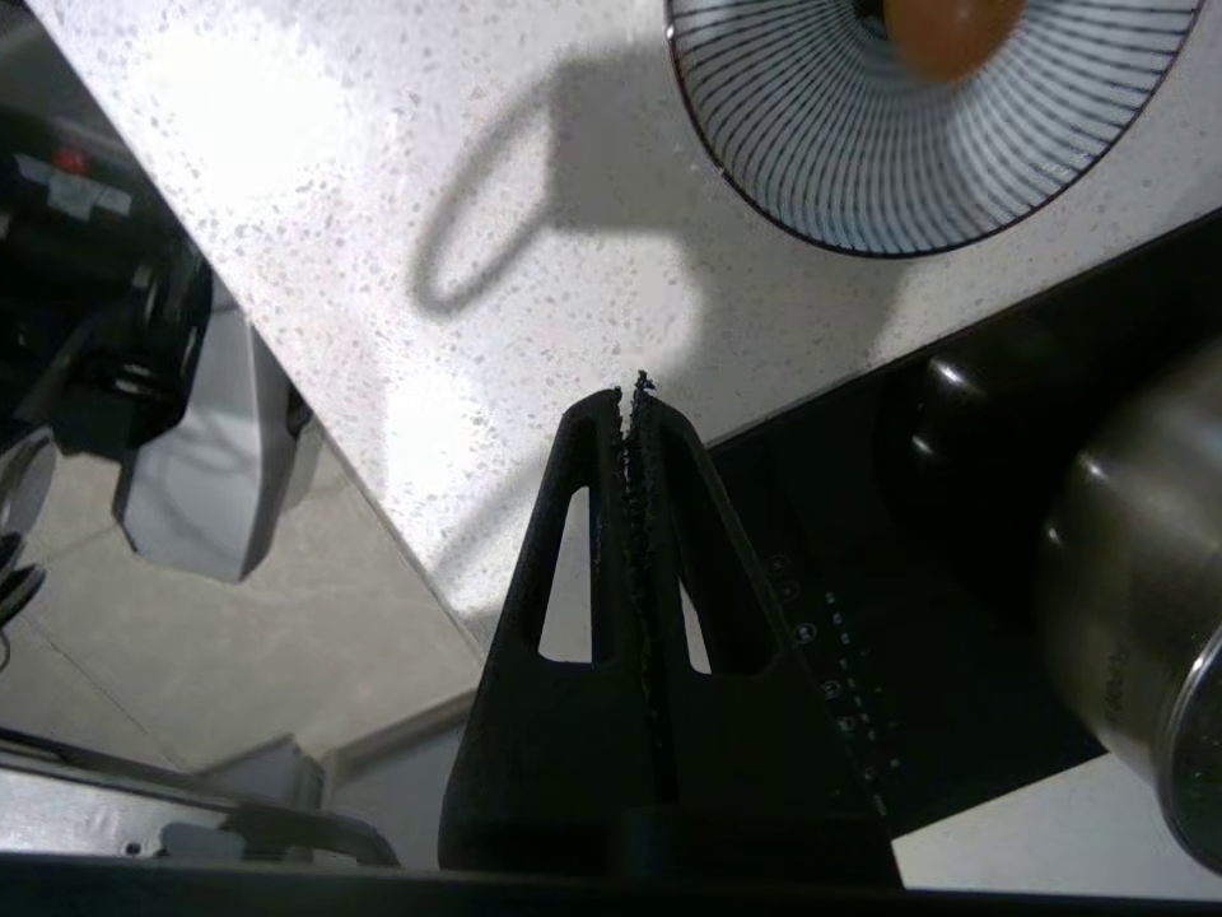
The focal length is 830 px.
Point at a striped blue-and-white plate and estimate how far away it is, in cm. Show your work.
Pixel: (872, 153)
Edges: (696, 129), (1125, 129)
Apparent size = 1125 − 696 = 429 px
Actual size ≈ 14.8 cm
Depth = focal length × actual size / apparent size = 830 × 14.8 / 429 = 28.6 cm
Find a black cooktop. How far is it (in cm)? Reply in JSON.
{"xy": [872, 419], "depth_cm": 35.8}
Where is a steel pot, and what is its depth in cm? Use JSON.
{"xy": [1216, 575], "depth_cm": 27.5}
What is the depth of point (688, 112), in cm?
29.1
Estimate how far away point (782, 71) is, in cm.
28.4
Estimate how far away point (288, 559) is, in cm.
129.0
